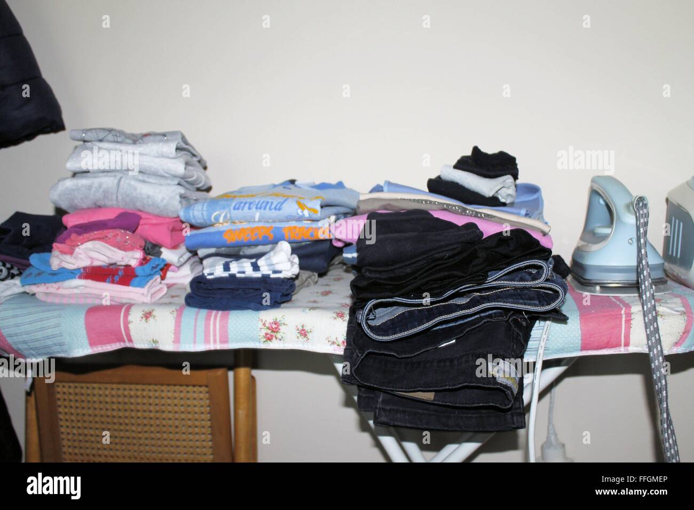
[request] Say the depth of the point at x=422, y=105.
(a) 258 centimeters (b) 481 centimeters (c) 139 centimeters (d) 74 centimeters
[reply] (c) 139 centimeters
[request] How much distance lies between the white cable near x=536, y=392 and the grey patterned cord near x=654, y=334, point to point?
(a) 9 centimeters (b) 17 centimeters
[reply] (b) 17 centimeters
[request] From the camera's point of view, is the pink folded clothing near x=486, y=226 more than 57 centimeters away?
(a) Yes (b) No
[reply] (a) Yes
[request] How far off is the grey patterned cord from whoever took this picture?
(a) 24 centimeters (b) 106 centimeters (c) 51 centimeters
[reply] (b) 106 centimeters
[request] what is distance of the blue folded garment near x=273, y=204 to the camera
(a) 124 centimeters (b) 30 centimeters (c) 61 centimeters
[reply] (a) 124 centimeters
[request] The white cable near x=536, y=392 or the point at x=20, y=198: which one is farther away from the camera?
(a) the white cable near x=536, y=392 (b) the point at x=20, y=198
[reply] (b) the point at x=20, y=198
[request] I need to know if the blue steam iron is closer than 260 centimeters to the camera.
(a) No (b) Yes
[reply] (b) Yes
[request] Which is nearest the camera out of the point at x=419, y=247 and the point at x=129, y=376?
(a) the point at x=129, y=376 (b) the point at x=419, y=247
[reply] (b) the point at x=419, y=247
